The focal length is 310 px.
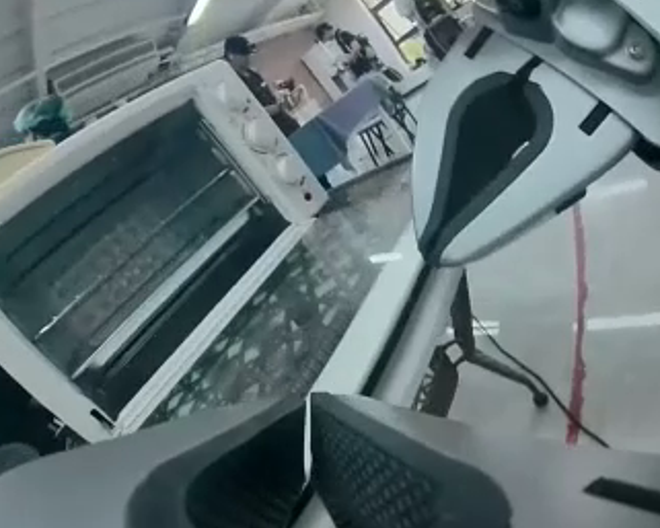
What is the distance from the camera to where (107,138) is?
0.883 feet

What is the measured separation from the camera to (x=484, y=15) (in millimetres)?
100

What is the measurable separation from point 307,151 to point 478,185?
1.85 meters

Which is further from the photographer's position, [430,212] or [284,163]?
[284,163]

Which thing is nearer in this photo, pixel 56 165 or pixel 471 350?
pixel 56 165

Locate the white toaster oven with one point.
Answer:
(107, 233)

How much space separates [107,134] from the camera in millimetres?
266

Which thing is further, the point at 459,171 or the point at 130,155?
the point at 130,155

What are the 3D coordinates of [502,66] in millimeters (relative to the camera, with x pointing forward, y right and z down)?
(104, 72, -79)

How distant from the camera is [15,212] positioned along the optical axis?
207 millimetres

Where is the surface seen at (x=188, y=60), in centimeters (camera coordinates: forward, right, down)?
(368.1, -203.6, -297.0)

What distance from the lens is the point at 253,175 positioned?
1.243ft

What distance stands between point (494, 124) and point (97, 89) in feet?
13.45

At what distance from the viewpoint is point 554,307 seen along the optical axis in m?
0.85

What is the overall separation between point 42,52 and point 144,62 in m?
1.41

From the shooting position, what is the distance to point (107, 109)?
10.001 feet

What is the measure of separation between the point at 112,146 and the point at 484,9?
35.5cm

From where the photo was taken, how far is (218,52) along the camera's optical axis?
399.3cm
